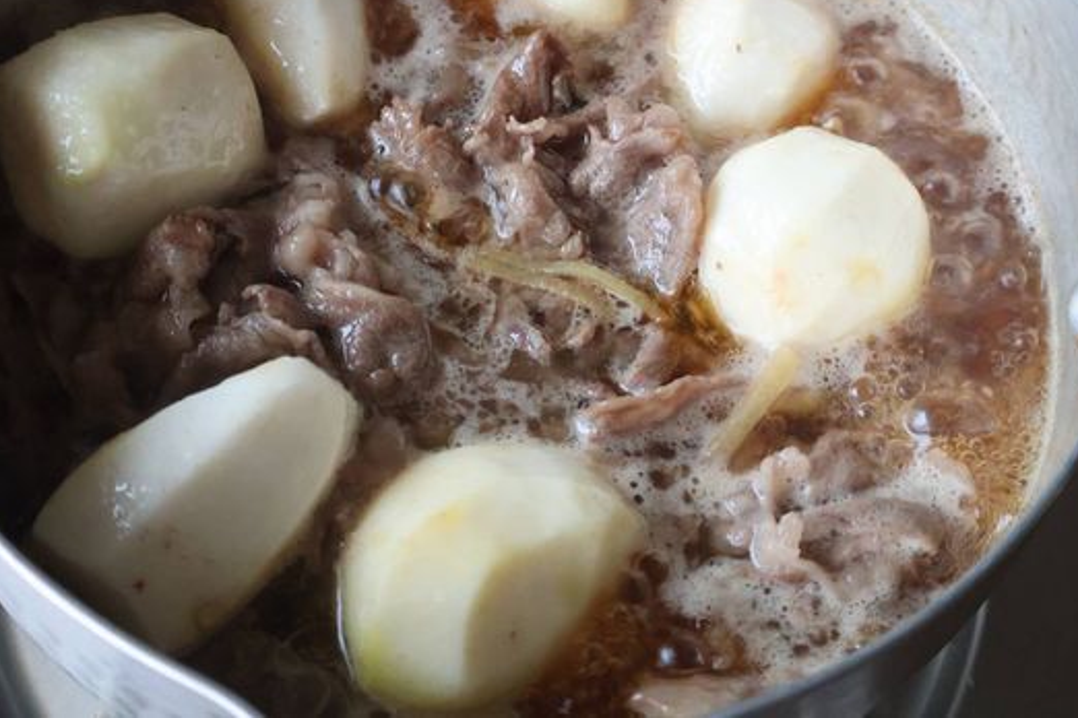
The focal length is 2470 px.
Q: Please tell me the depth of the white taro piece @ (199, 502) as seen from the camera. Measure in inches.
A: About 14.5 in
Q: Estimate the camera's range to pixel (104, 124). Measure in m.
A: About 0.402 m
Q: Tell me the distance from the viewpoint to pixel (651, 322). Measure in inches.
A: About 16.3 in
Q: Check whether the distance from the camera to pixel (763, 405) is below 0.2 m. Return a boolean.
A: False
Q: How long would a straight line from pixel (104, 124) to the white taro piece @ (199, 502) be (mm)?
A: About 69 mm
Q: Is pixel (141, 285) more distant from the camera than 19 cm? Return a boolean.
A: True
